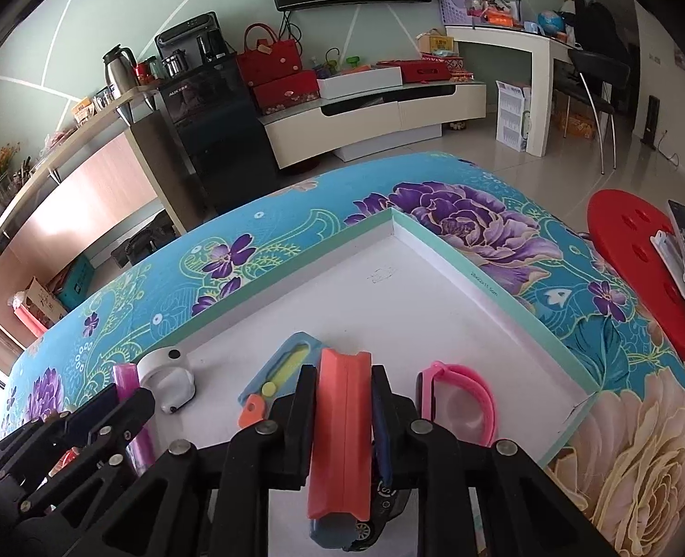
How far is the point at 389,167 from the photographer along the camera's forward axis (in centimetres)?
37.2

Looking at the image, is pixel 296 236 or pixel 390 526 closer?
pixel 390 526

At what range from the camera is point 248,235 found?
322 mm

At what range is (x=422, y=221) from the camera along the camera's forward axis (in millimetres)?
280

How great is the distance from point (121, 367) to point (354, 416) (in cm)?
14.5

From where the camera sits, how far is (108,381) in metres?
0.226

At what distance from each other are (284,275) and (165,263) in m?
0.209

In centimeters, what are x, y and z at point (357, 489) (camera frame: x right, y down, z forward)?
(0.5, 6.7, 7.2)

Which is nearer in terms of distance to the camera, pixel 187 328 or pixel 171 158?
pixel 187 328

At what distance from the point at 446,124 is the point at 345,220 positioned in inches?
64.18

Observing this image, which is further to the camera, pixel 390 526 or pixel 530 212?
pixel 530 212

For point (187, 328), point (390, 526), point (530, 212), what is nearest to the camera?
point (390, 526)

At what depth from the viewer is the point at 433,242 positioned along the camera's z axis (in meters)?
0.228

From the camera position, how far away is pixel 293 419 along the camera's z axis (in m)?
0.078

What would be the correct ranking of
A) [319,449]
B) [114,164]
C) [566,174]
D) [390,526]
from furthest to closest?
[566,174] > [114,164] > [390,526] > [319,449]

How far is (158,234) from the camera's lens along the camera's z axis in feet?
3.173

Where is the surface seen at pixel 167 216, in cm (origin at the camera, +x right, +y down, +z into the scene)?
(-82.2, -30.8, 113.7)

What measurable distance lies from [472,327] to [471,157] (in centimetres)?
140.8

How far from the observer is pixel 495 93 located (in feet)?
4.504

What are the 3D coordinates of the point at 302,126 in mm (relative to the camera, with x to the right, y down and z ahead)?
(-175, -675, 1124)

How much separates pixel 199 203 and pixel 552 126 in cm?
258.4

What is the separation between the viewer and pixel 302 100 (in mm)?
1194

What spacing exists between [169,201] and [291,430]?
39.59 inches
